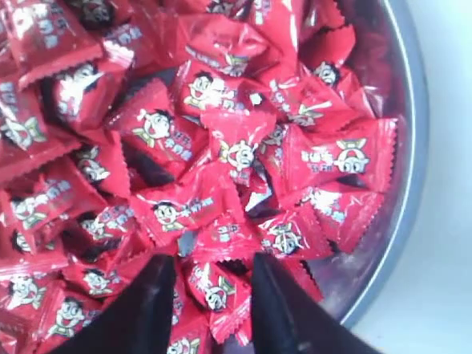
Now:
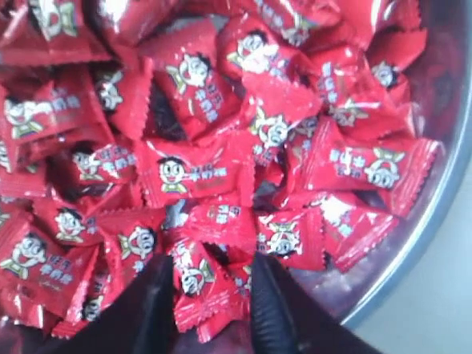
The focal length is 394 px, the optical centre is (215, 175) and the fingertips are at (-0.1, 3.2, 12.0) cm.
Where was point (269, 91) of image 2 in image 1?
[226, 124]
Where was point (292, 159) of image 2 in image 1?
[270, 168]
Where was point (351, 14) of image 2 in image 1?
[274, 39]
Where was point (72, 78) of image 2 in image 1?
[58, 166]
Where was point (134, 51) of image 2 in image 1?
[99, 130]
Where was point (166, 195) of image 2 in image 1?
[168, 233]
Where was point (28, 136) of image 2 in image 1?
[36, 224]
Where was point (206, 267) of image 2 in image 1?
[224, 283]
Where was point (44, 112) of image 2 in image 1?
[43, 203]
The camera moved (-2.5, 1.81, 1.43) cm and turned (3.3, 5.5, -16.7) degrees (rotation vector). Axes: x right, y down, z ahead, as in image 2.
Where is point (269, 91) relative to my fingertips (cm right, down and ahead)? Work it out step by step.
Same point in image 1: (226, 124)
Lens distortion: small
Without the rotation = (226, 124) rotated by (-3.3, -5.5, 16.7) degrees = (200, 146)
Shift in x = 200 - 269 = -69 px
Pixels from centre = 200 - 215 = -15 px
Depth = (focal length × move right - pixels from centre × move ahead) / shift = (394 × (-2.5) - (-15) × 1.43) / (-69) = (-985 - (-21.45)) / (-69) = -963.55 / (-69) = 14.0 cm
Right of the camera = (x - centre x) × depth / focal length = (269 - 215) × 14.0 / 394 = 1.9 cm
Down from the camera = (y - centre y) × depth / focal length = (91 - 175) × 14.0 / 394 = -3.0 cm
Offset = (right, down, depth) - fingertips = (1.9, -3.0, 14.0) - (-0.1, 3.2, 12.0) = (2.0, -6.2, 2.0) cm
Between the fingers? no
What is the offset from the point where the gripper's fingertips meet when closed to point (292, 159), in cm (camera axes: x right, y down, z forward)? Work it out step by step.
Same point in image 1: (270, 168)
Lens distortion: small
Without the rotation = (270, 168) rotated by (-3.3, -5.5, 16.7) degrees = (229, 201)
Shift in x = 229 - 292 = -63 px
Pixels from centre = 229 - 215 = 14 px
Depth = (focal length × move right - pixels from centre × move ahead) / shift = (394 × (-2.5) - 14 × 1.43) / (-63) = (-985 - 20.02) / (-63) = -1005.02 / (-63) = 16.0 cm
Right of the camera = (x - centre x) × depth / focal length = (292 - 215) × 16.0 / 394 = 3.1 cm
Down from the camera = (y - centre y) × depth / focal length = (159 - 175) × 16.0 / 394 = -0.6 cm
Offset = (right, down, depth) - fingertips = (3.1, -0.6, 16.0) - (-0.1, 3.2, 12.0) = (3.2, -3.8, 4.0) cm
Between the fingers? no
